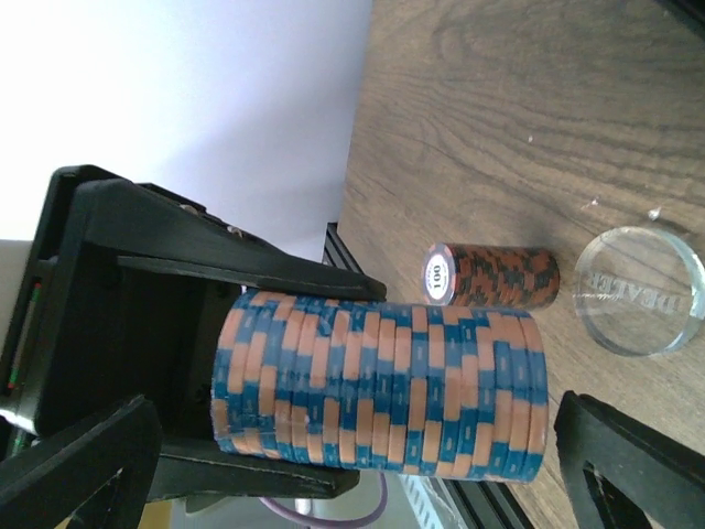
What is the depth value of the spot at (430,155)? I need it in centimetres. 40
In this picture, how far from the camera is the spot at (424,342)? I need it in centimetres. 9
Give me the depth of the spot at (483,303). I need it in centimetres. 24
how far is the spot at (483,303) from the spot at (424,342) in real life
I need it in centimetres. 16
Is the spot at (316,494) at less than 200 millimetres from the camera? yes
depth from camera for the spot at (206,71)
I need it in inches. 23
